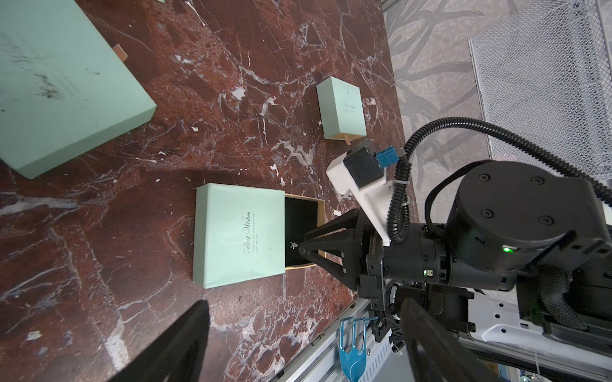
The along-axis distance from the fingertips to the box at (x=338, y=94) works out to 344 mm.
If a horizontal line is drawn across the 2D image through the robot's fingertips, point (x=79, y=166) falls above it.
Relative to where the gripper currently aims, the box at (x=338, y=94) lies 60 mm to the right and 59 mm up.
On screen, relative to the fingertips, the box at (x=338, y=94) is higher.
